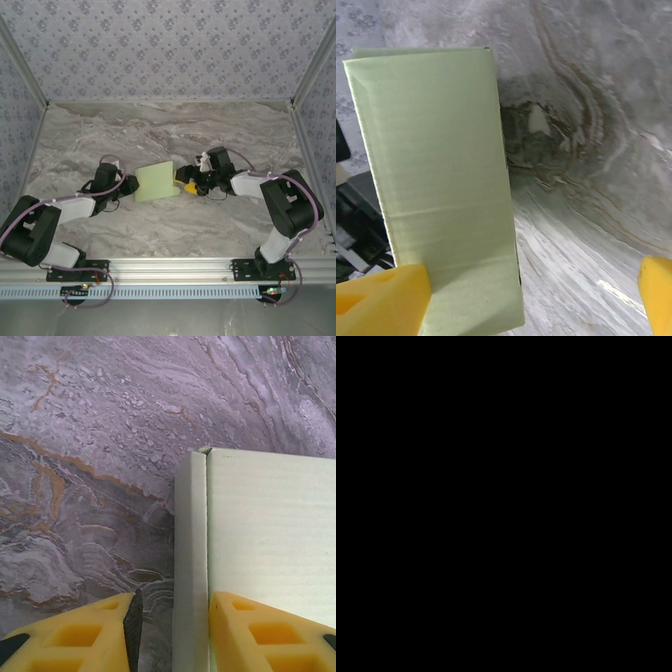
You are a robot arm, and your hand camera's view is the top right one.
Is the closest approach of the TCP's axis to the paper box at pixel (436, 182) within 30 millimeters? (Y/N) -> N
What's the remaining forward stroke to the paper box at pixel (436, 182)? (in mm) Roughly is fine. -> 7 millimeters
